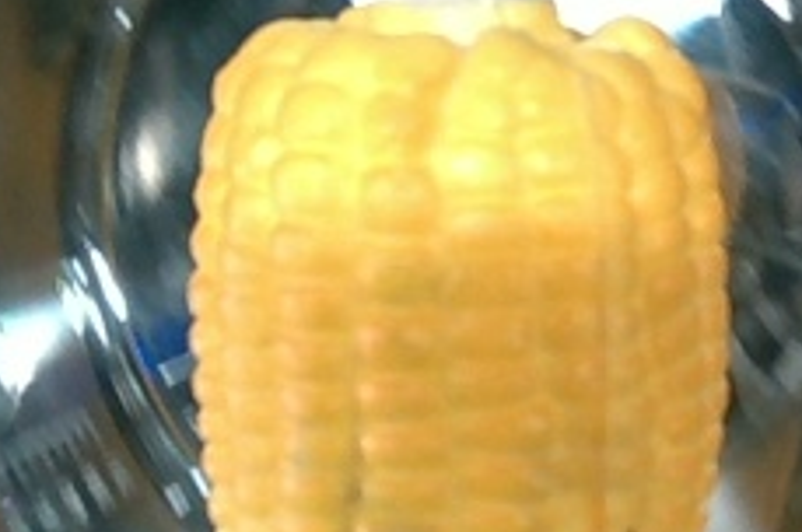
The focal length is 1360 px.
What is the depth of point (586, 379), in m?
0.121
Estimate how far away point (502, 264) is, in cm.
11.8
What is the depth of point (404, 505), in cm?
12.1
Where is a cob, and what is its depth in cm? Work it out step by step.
Position in the image: (453, 449)
Edges: (208, 484), (716, 484)
Size in pixels = 716 - 208 = 508 px
Physical size ~ 4.9 cm
Distance = focal length * physical size / size in pixels = 1360 * 4.9 / 508 = 13.1 cm
